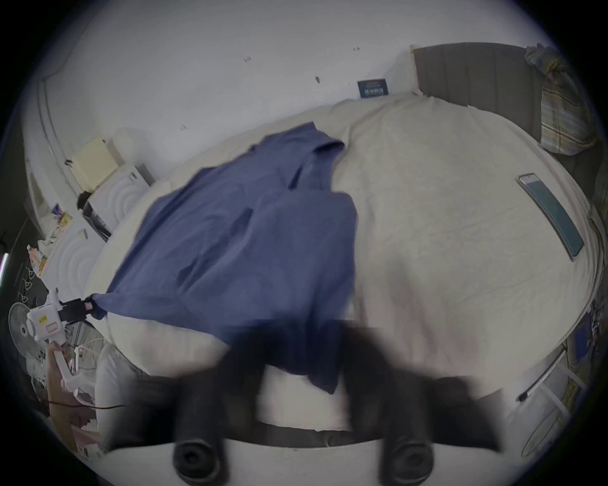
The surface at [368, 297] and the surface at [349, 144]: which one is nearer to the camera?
the surface at [368, 297]
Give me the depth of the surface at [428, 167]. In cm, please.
20.1 centimeters
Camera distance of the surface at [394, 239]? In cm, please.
15.4 centimeters
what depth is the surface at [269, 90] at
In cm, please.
80.6 centimeters
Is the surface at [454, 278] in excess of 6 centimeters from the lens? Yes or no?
yes
